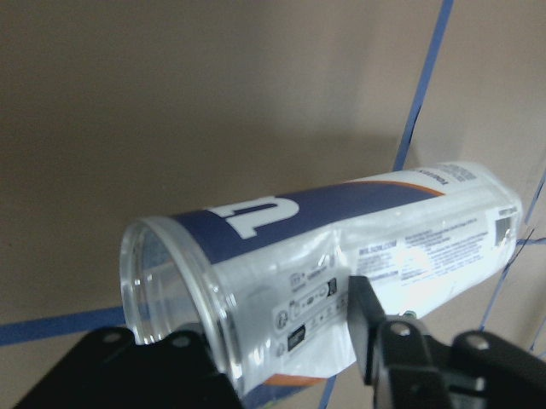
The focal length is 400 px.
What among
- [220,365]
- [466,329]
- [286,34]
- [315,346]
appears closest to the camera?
[220,365]

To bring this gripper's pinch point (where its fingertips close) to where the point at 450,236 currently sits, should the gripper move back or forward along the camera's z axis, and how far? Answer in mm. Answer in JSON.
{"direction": "forward", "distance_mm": 22}

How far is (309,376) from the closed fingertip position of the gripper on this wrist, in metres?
0.030

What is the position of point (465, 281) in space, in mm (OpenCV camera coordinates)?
(92, 39, 198)

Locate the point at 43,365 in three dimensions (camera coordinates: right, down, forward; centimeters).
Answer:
(-10.0, 6.9, 16.8)

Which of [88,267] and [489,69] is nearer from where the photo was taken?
[88,267]

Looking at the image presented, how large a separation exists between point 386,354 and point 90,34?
136 mm

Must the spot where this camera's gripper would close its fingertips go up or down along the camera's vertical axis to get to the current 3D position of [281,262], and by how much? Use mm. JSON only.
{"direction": "up", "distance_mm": 20}

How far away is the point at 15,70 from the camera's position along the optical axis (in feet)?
0.415

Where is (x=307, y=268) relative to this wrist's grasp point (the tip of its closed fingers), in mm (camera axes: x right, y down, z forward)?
(-3, -17, -30)

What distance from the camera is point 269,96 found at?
0.603 feet

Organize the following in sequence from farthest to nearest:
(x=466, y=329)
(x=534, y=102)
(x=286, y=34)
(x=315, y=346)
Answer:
(x=466, y=329)
(x=534, y=102)
(x=286, y=34)
(x=315, y=346)

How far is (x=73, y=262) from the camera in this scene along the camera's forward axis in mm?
159

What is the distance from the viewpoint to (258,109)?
0.601 feet

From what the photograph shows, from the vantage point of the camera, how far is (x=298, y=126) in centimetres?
20.0

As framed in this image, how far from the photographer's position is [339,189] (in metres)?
0.161

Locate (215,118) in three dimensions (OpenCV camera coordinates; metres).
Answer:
(-0.028, -0.036, 0.172)

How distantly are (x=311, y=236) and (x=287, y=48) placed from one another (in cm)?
9.4

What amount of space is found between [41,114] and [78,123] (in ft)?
0.039

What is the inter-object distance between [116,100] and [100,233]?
2.10 inches

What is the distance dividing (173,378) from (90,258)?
3.48 inches

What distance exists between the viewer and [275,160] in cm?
19.9

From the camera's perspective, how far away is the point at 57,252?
0.154m

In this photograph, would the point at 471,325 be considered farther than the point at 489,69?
Yes

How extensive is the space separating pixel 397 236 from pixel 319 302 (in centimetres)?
4.7

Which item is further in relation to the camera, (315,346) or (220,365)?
(315,346)

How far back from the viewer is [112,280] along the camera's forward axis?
172 mm
